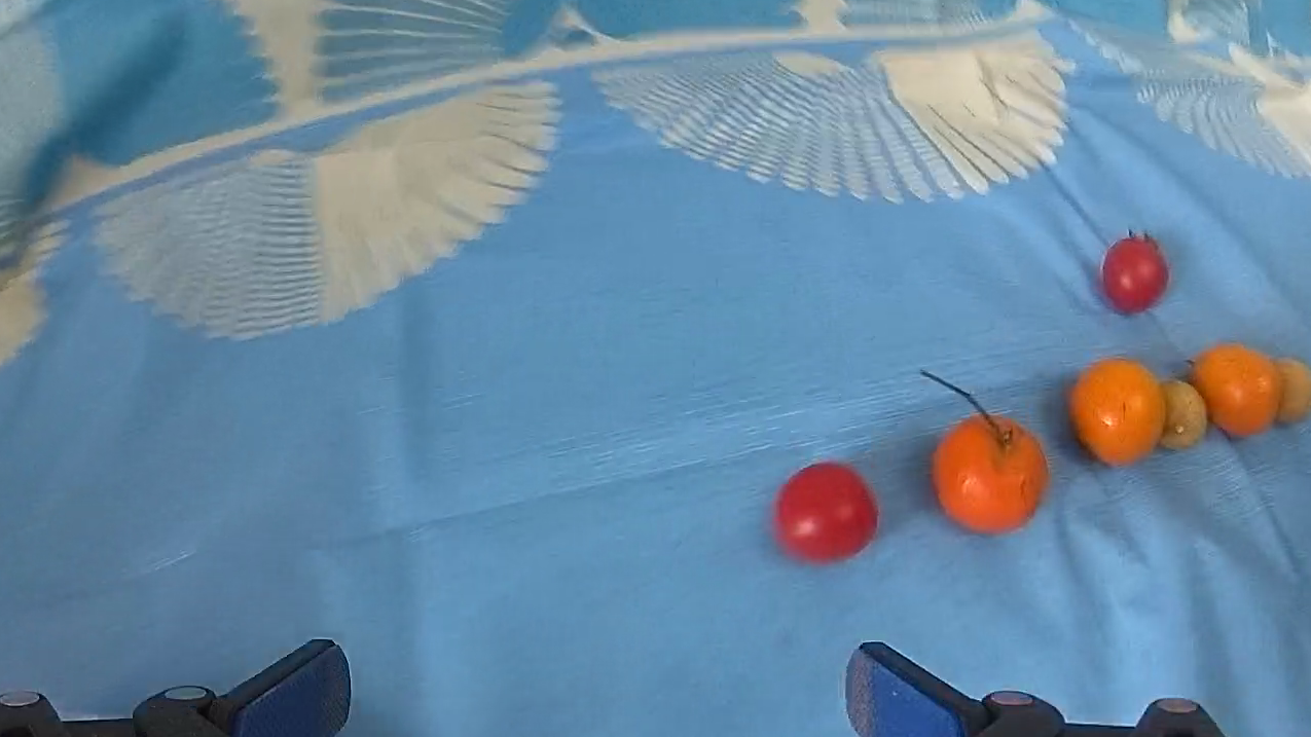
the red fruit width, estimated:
3 cm
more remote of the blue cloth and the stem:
the blue cloth
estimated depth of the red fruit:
21 cm
